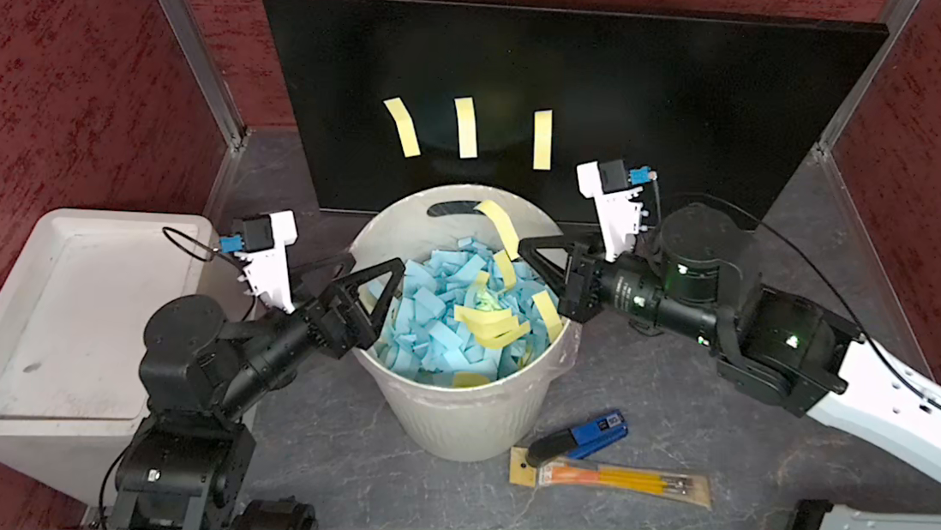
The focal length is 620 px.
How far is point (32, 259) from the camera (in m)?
0.720
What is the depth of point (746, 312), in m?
0.475
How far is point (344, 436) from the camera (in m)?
0.861
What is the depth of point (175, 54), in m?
1.071
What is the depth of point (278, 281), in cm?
55.3
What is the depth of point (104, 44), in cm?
86.8
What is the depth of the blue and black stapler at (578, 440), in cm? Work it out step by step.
True size ≈ 15.1 cm
Edge pixels: (527, 457), (630, 424)
Size in the image = √((630 − 527)² + (457 − 424)²) = 108 px
Depth = focal length × true size ÷ size in the image = 620 × 15.1 ÷ 108 = 86.7 cm
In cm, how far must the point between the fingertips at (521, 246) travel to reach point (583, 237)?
7.9
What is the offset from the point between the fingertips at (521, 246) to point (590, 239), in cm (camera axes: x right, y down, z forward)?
6.2, -1.2, -5.6
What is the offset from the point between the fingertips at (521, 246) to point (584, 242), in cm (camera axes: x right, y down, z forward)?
5.6, -1.0, -6.3
